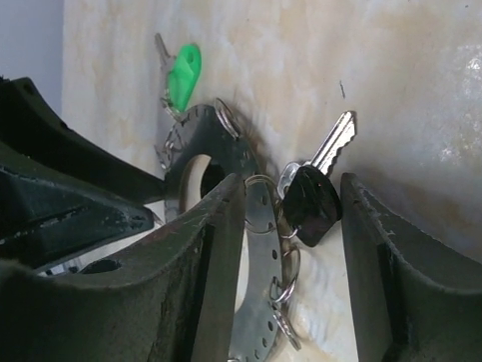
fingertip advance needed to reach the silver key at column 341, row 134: 1.6 centimeters
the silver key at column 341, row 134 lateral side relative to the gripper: Right
